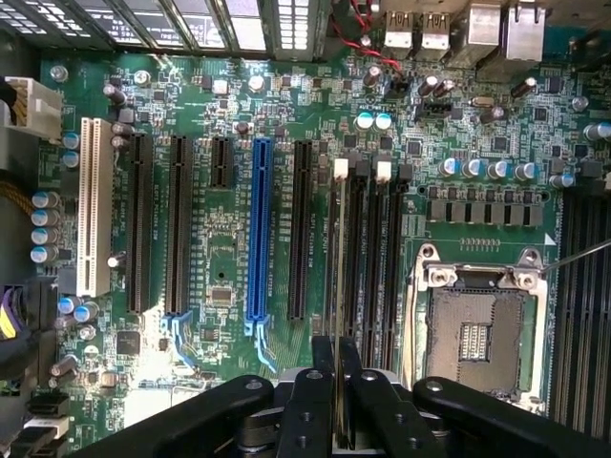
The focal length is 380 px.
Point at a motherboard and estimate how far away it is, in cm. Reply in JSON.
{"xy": [253, 207], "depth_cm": 18.6}
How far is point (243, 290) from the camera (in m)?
0.196
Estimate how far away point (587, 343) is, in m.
0.200
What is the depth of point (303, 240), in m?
0.190
